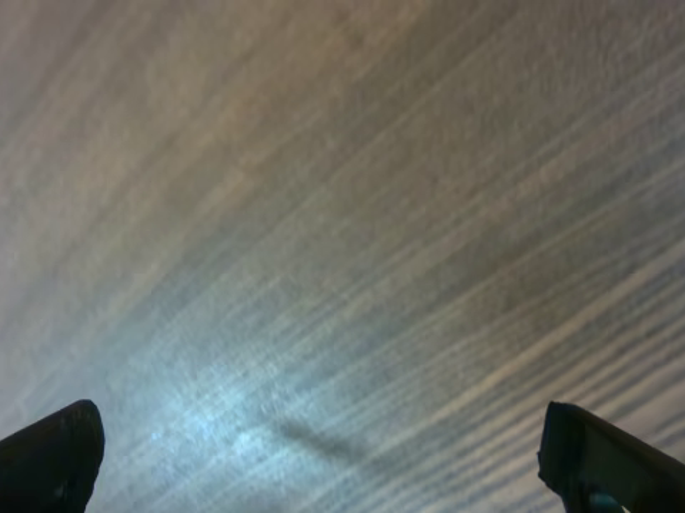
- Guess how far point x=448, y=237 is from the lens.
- Seen from the camera, point x=448, y=237 lies at a depth of 0.165 m.
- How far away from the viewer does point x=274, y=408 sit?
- The photo places point x=274, y=408 at a depth of 0.187 m.
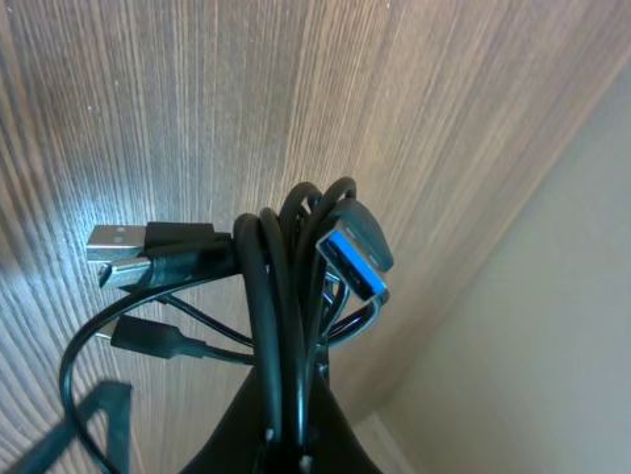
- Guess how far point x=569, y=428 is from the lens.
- Seen from the camera, point x=569, y=428 lies at a depth of 0.604 m.
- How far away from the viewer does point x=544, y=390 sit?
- The photo places point x=544, y=390 at a depth of 0.620 m.
